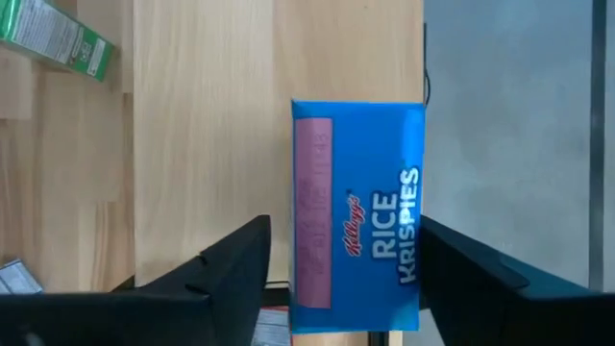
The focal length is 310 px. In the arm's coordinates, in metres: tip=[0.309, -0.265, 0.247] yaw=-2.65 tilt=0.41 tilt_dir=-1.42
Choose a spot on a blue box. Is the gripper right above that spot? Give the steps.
Blue box: pixel (357, 216)
Spot straight below the gripper: (342, 226)
Gap right in the image ≈ -0.003 m
Gap up in the image ≈ 0.006 m
Image right, in the arm's axes = (cos(yaw), sin(yaw)) = (cos(-2.65), sin(-2.65)) = (-0.882, -0.472)
Image up, in the arm's axes = (-sin(yaw), cos(yaw)) = (0.472, -0.882)
Move = gap right * image right + gap up * image up = -0.003 * (-0.882, -0.472) + 0.006 * (0.472, -0.882) = (0.005, -0.004) m
New position = tip + move = (0.309, -0.265) + (0.005, -0.004) = (0.314, -0.269) m
Length of the move = sqrt(0.005^2 + (-0.004)^2) = 0.006 m
Lined up (within 0.02 m)? 0.006 < 0.02, so yes
